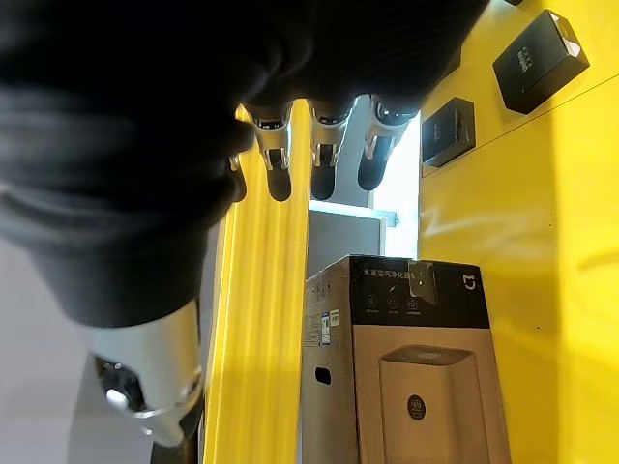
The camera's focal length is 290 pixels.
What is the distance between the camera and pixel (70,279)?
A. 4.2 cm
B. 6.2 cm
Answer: B
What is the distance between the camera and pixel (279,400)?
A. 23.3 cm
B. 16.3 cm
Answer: A
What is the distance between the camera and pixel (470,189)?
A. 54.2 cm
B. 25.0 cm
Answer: A
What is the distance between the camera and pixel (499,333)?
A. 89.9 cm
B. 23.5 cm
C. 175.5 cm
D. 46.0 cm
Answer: D
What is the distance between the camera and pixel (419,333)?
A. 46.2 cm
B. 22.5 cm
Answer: A
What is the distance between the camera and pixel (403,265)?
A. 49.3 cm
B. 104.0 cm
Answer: A
